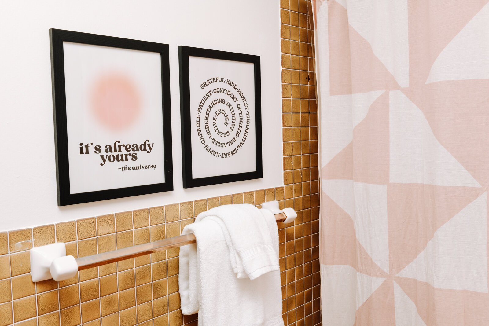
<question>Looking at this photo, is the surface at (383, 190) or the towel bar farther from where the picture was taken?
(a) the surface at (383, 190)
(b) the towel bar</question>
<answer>(a)</answer>
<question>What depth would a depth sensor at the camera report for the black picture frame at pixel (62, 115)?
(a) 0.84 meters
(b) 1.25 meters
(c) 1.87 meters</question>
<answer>(b)</answer>
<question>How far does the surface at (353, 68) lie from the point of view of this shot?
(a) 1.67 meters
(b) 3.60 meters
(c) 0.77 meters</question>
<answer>(a)</answer>
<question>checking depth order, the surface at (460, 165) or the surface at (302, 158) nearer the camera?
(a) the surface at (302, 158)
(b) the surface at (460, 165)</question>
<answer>(b)</answer>
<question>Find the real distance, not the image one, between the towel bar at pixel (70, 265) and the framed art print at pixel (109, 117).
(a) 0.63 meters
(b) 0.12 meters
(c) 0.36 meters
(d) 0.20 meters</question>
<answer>(c)</answer>
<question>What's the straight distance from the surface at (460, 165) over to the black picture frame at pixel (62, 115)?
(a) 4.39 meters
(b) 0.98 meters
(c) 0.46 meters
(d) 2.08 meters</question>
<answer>(b)</answer>
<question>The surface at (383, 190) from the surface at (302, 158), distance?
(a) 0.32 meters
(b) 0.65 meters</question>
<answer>(a)</answer>
